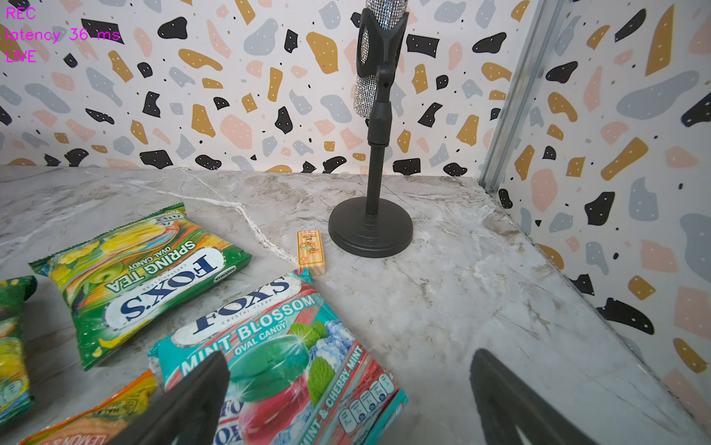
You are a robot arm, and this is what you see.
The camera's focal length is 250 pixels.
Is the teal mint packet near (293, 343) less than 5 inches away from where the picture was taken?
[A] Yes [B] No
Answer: B
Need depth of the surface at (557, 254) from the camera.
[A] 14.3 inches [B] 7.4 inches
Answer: A
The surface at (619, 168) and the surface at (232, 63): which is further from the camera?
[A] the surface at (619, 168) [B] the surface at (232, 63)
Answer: B
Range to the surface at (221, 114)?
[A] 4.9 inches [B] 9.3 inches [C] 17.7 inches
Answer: C
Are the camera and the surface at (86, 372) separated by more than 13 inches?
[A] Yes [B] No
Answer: B
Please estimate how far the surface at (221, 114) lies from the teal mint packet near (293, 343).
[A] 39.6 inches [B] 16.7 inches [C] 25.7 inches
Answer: B
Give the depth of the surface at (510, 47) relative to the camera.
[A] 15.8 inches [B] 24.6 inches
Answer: A
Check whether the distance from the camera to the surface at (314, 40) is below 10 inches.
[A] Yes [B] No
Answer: B
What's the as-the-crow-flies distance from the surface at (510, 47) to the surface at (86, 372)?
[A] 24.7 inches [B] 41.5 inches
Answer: A
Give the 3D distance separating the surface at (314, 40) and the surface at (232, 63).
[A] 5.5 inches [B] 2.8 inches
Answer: A
